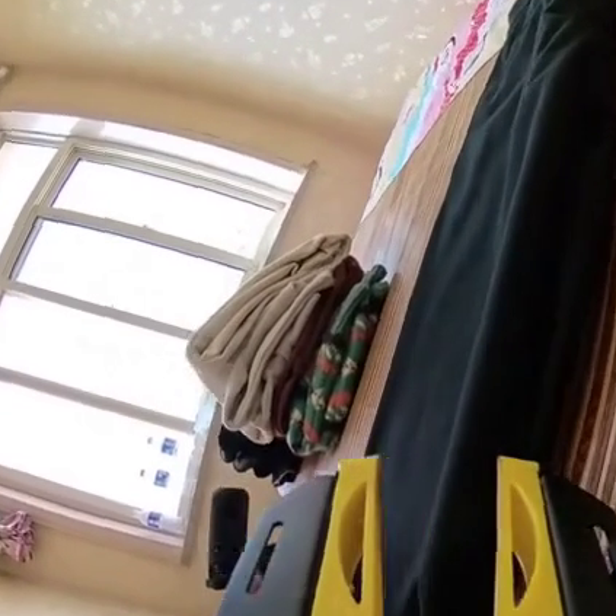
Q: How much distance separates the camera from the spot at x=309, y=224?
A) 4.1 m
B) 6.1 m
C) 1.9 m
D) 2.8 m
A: C) 1.9 m
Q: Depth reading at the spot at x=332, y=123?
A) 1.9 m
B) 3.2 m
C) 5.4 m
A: A) 1.9 m
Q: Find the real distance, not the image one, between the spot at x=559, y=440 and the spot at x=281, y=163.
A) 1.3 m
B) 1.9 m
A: B) 1.9 m
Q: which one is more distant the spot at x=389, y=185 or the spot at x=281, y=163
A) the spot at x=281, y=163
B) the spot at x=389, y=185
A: A) the spot at x=281, y=163
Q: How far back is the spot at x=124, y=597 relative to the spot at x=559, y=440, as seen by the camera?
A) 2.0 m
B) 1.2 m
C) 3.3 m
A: B) 1.2 m
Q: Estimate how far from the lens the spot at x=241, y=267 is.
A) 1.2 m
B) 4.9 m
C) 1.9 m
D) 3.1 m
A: C) 1.9 m
